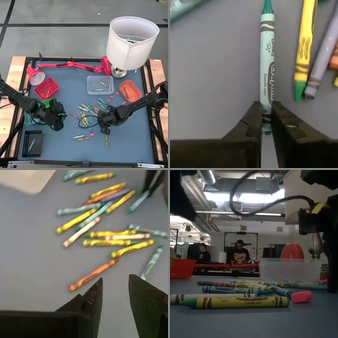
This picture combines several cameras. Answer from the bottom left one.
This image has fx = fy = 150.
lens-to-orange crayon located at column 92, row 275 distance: 225 mm
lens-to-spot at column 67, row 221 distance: 269 mm
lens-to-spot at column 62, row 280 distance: 227 mm
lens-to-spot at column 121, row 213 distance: 280 mm
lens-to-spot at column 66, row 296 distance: 218 mm
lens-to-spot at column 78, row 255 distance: 244 mm
